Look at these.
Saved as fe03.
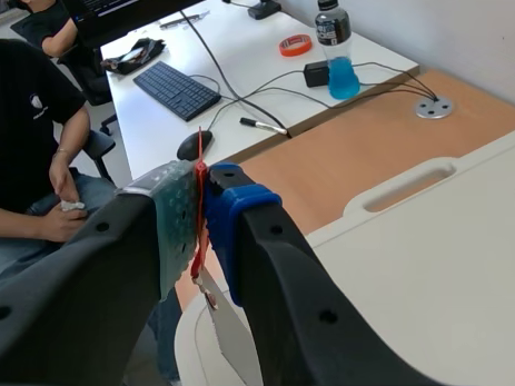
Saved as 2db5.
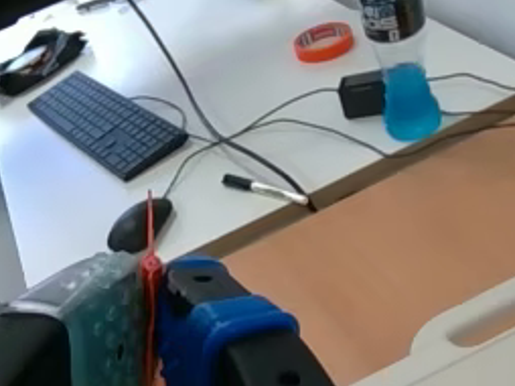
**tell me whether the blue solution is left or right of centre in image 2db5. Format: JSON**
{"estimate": "right"}

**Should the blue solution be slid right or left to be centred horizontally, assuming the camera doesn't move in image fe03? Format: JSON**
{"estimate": "left"}

